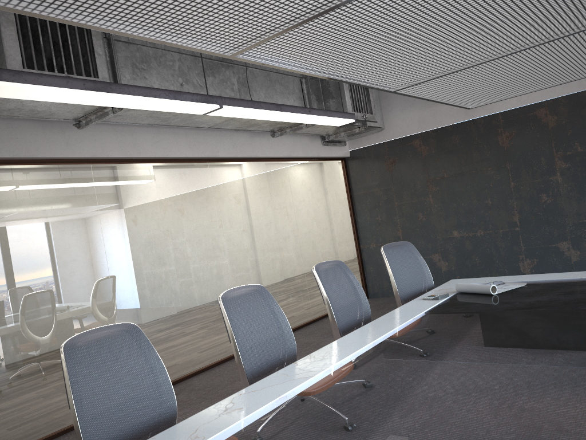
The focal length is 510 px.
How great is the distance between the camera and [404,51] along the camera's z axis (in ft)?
9.05

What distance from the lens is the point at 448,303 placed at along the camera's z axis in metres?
3.63

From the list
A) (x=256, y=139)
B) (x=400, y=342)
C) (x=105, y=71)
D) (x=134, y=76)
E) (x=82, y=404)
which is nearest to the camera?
(x=82, y=404)

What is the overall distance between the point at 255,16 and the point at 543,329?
208 cm

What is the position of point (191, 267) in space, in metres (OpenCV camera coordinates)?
(-1.16, 0.54, 5.82)

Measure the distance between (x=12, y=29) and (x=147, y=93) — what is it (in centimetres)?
87

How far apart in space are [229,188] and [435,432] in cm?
508

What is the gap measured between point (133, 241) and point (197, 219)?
35.9 inches

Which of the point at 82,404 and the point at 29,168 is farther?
the point at 29,168

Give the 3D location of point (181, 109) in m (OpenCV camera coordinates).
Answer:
(-0.82, -0.81, 3.72)

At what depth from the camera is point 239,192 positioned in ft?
21.6

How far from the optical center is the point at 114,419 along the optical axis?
2.19 m

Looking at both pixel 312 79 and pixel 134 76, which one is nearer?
pixel 134 76

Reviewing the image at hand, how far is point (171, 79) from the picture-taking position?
4.56m

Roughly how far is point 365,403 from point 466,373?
475 millimetres

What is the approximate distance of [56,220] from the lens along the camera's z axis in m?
4.67

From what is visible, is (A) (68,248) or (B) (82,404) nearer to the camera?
(B) (82,404)

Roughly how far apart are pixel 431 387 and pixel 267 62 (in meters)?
1.67

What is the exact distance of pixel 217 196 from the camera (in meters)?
6.28

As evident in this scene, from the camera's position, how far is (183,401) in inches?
189

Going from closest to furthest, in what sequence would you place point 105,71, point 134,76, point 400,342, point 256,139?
1. point 400,342
2. point 105,71
3. point 134,76
4. point 256,139

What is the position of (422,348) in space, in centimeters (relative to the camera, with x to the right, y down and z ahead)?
(67, 66, 264)

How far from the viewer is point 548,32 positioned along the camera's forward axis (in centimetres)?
286
